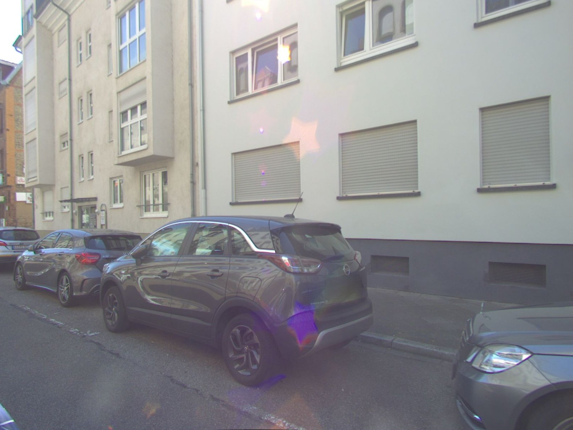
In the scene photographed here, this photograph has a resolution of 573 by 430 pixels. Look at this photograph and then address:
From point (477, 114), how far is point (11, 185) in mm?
31243

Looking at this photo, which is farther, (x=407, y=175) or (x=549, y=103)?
(x=407, y=175)

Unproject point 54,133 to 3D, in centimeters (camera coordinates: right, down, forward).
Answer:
(-1290, -442, 1899)

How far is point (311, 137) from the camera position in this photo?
835 centimetres

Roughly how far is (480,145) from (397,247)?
227 centimetres

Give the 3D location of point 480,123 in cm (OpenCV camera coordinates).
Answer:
(330, -153, 638)

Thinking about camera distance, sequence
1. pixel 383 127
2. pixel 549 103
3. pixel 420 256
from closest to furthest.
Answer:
1. pixel 549 103
2. pixel 420 256
3. pixel 383 127

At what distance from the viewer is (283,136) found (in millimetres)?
8845

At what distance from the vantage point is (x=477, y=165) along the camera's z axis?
6.43m

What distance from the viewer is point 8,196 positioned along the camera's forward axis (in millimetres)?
25823

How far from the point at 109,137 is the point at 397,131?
12351 mm

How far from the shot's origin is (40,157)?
18.4 meters

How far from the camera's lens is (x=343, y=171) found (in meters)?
8.05

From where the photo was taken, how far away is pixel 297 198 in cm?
875

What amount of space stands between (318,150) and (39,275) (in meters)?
6.49

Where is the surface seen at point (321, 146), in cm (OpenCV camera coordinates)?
(80, -151, 823)

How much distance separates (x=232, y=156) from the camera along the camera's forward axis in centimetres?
996

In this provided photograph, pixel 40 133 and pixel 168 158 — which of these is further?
pixel 40 133

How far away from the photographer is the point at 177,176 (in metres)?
11.4

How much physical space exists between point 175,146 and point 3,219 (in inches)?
980

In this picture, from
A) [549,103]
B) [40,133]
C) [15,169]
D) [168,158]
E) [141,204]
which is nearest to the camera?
[549,103]

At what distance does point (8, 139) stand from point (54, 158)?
1123cm

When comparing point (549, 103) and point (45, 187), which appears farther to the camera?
point (45, 187)
